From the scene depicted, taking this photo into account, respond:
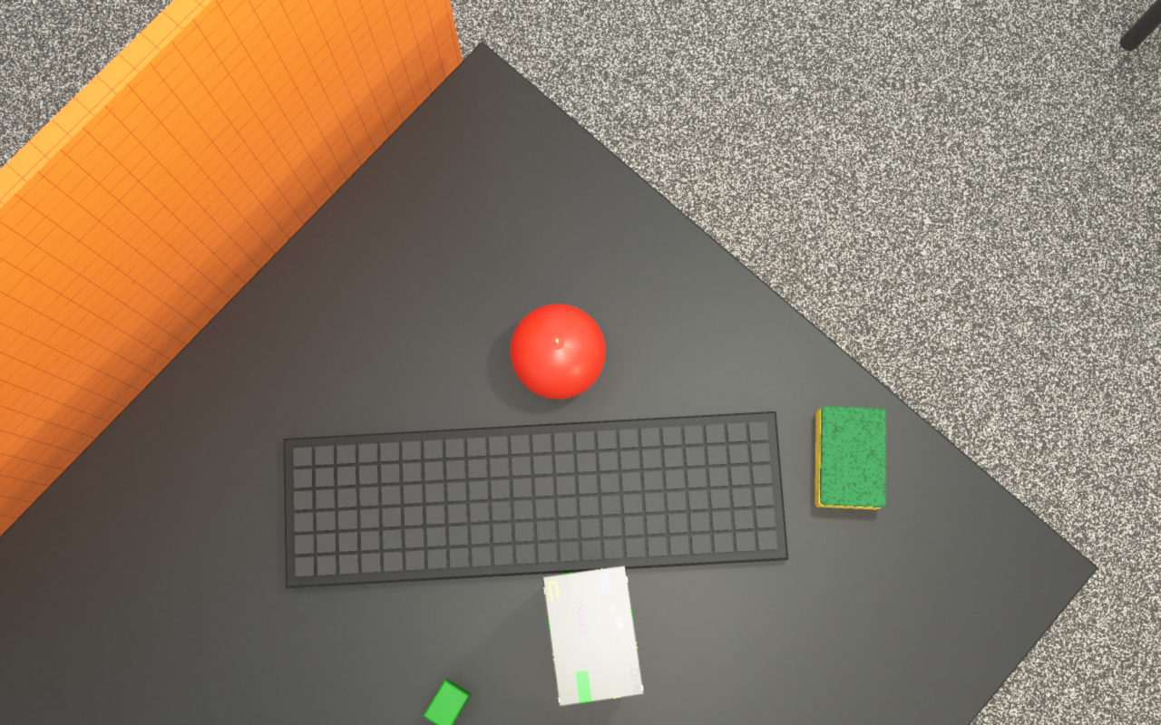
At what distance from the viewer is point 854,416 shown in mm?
1142

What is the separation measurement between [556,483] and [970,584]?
0.371 metres

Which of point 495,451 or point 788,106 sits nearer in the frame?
point 495,451

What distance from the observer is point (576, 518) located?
1.143 meters

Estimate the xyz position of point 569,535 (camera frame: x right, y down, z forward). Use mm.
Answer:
(-10, 149, 1137)

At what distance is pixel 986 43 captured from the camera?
78.50 inches

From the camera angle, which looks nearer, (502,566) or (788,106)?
(502,566)

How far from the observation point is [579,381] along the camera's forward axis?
111.8 cm

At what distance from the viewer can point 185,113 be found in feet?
3.282

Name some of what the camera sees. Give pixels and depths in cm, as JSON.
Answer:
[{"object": "block", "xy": [447, 703], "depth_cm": 110.4}, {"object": "sponge", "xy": [850, 458], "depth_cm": 113.5}]

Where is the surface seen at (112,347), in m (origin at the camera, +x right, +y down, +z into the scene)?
(-0.424, -0.014, 1.193)

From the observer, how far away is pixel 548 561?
1133 millimetres

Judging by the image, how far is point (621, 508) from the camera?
3.754ft

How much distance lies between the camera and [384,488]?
3.754 feet

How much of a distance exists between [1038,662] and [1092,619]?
0.326 feet

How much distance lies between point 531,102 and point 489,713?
1.812 feet

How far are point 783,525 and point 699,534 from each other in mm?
73
